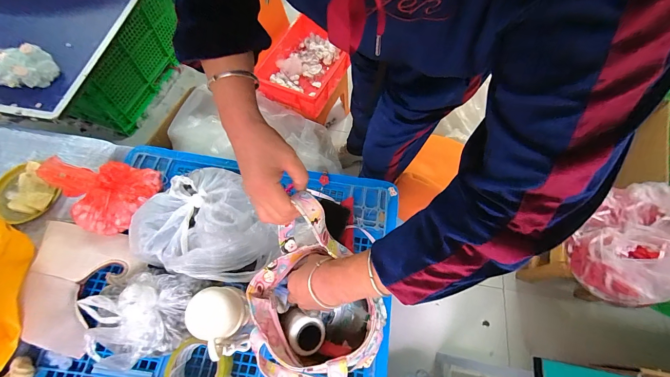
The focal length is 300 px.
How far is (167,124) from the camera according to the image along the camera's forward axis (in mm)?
1015

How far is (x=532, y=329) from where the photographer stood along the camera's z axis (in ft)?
3.51

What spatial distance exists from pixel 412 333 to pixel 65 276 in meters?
1.00

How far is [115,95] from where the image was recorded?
3.922 feet

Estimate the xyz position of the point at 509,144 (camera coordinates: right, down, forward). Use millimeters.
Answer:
(133, -33, 230)

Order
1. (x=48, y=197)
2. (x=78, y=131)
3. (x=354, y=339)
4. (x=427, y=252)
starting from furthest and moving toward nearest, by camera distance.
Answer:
1. (x=78, y=131)
2. (x=48, y=197)
3. (x=354, y=339)
4. (x=427, y=252)

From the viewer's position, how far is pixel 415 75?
53.3 cm

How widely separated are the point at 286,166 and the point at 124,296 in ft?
1.19

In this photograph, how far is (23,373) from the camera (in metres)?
0.50

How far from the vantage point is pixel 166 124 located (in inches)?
39.82

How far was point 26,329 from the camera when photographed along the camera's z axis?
0.51 m

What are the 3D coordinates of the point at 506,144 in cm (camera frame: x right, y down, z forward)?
(13.2, -3.4, 23.3)

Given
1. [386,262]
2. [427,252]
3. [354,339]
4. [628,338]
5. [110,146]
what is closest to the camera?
[427,252]

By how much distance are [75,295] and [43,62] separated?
579 mm

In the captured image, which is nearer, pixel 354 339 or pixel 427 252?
pixel 427 252

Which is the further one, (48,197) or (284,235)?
(48,197)

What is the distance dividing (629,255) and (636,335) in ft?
1.56

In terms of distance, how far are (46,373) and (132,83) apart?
1.10 meters

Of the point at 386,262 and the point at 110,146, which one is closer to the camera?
the point at 386,262

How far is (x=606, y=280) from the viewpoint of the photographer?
2.726 ft

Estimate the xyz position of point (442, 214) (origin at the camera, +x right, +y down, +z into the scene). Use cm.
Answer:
(11.0, 2.6, 30.9)

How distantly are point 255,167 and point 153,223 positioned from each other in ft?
1.02

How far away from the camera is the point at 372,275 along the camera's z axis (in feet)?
1.15
